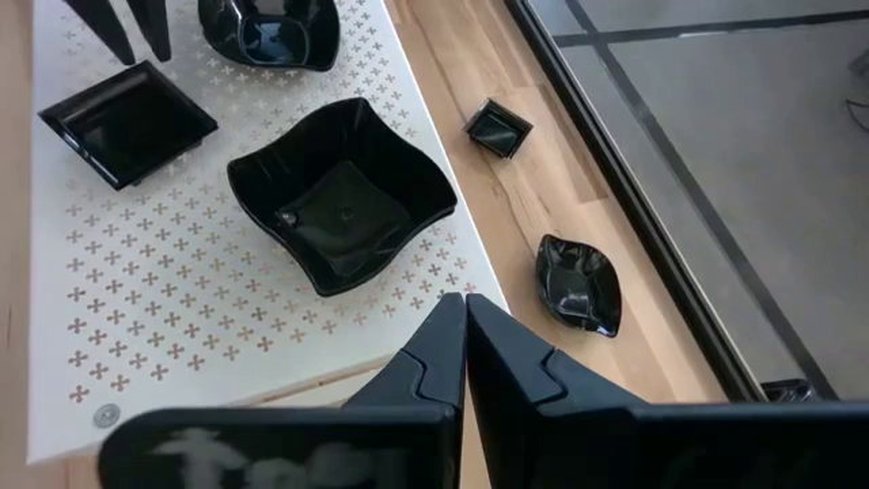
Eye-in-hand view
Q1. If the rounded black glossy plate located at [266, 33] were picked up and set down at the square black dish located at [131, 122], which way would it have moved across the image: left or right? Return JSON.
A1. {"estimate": "left"}

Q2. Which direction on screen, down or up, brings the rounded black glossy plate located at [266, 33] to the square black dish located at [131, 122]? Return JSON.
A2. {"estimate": "down"}

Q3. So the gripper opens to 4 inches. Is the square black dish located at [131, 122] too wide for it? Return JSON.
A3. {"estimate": false}

